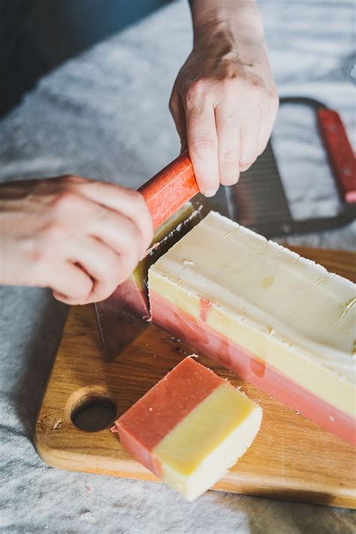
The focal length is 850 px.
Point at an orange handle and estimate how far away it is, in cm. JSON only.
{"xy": [170, 189], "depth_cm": 59.7}
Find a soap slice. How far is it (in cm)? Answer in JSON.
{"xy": [189, 427], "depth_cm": 57.0}
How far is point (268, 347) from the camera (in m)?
0.589
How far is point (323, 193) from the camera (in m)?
0.820
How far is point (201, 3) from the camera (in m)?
0.712
